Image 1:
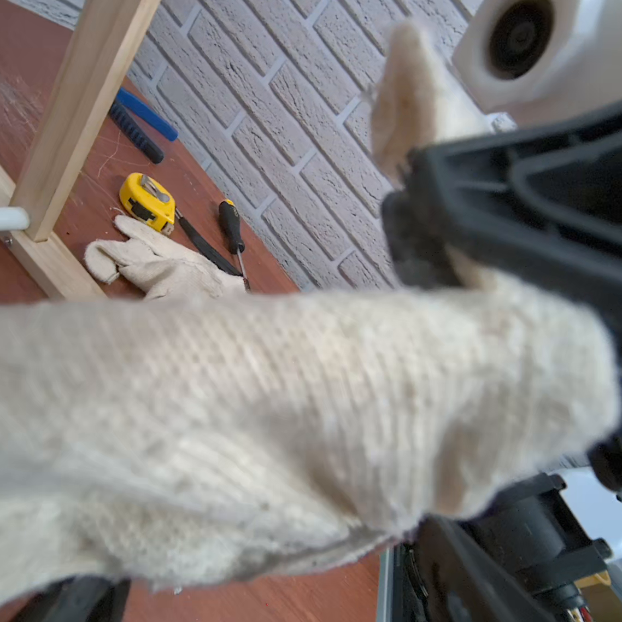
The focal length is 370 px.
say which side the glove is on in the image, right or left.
Left.
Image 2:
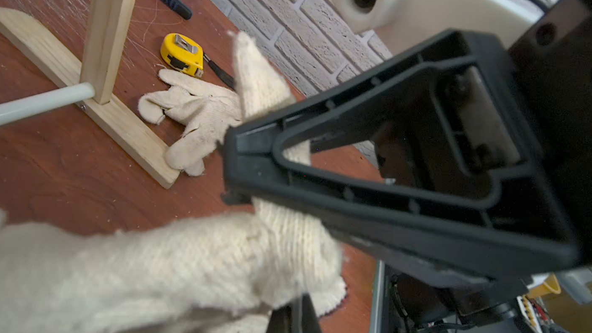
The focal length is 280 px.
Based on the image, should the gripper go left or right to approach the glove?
Left.
